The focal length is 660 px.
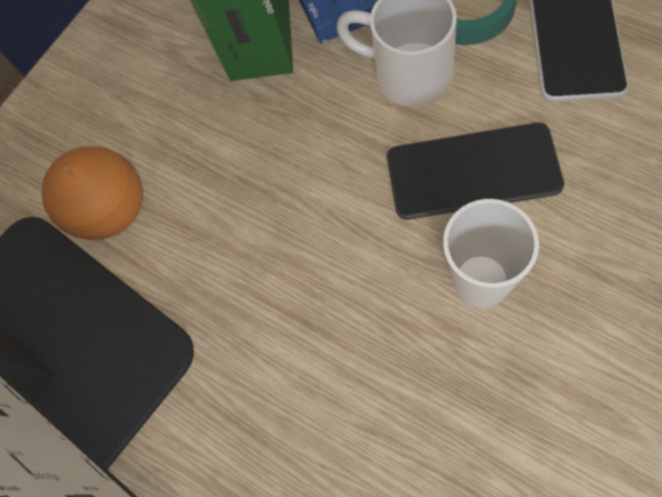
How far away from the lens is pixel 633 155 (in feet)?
1.834

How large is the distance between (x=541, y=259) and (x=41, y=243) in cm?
43.6

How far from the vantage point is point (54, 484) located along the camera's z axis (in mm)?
310

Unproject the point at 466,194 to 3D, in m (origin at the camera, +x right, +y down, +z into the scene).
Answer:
(0.117, -0.047, 0.560)

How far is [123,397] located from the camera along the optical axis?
0.540 metres

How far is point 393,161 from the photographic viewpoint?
581 mm

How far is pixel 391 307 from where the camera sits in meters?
0.544

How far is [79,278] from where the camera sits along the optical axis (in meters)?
0.582

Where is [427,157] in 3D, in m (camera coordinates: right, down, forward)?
(0.086, -0.081, 0.577)

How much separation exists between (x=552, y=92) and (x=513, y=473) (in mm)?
330

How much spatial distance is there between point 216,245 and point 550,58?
1.146 ft

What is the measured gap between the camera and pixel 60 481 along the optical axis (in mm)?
320

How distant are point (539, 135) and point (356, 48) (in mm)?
186

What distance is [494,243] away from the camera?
51.7 centimetres

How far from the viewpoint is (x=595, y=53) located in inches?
23.20

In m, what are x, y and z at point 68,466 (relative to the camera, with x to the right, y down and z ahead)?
(-0.133, 0.111, 0.344)
